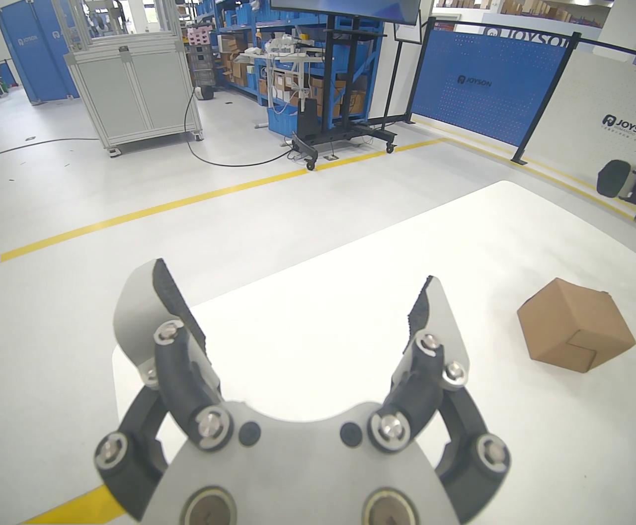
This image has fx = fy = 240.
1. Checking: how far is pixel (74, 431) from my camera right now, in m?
It's roughly 0.708 metres from the lens.
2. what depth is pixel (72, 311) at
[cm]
It's about 102.1 centimetres away.
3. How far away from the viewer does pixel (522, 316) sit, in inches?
That's 13.2 inches.
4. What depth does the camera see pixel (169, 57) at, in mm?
It's about 2016 millimetres away.
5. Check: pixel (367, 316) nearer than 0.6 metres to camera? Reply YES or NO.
YES.
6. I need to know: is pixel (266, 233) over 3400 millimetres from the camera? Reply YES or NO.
NO.
